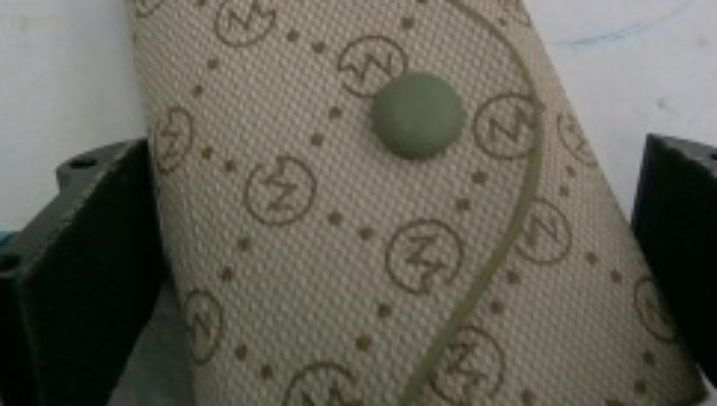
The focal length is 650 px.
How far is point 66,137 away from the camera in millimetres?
106

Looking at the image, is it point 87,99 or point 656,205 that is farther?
point 87,99

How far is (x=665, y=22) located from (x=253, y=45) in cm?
8.3

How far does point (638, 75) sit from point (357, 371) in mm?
82

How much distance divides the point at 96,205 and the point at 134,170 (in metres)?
0.011

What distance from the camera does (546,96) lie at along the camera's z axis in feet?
0.261

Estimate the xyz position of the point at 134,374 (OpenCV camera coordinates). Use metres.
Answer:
(-0.033, 0.025, 0.093)

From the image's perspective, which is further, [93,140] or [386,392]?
[93,140]

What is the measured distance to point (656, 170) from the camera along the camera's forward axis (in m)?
0.087

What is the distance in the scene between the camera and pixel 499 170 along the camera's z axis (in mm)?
72

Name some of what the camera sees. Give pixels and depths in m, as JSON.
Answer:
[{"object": "pouch", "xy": [368, 155], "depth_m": 0.074}]

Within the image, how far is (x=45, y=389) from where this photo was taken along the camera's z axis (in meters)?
0.063

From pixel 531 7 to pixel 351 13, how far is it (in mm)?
55

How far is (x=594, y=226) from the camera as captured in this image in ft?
0.259

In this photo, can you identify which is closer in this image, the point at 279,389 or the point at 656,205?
the point at 279,389

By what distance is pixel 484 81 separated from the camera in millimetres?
75

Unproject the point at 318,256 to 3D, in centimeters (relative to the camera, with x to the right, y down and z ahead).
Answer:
(-0.4, 0.6, 7.1)

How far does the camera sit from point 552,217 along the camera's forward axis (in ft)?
0.252
